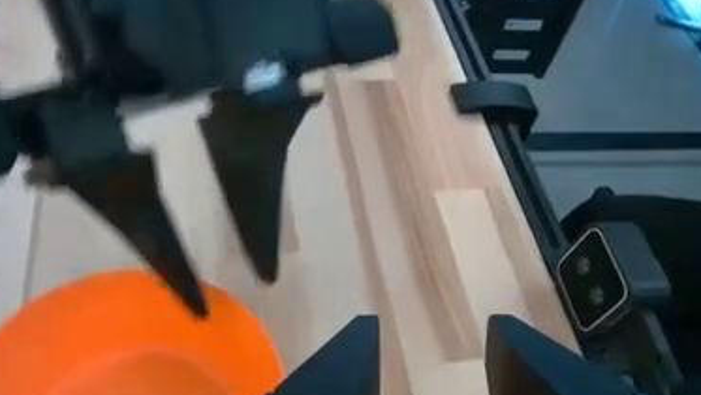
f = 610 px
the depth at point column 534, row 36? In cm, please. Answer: Measured from the camera, point column 534, row 36 is 71.2cm away.
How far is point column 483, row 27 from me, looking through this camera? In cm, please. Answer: From the viewpoint of this photo, point column 483, row 27 is 69.0cm away.
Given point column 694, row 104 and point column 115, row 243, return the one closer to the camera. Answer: For point column 694, row 104 versus point column 115, row 243, closer to the camera is point column 115, row 243.
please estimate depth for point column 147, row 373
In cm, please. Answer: The camera sees point column 147, row 373 at a depth of 27.2cm.
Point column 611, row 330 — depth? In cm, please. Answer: Point column 611, row 330 has a depth from the camera of 29.2cm.
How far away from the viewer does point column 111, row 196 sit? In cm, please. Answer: The camera sees point column 111, row 196 at a depth of 20.3cm.
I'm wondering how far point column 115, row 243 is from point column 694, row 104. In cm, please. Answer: A straight line from point column 694, row 104 to point column 115, row 243 would be 202.6cm long.
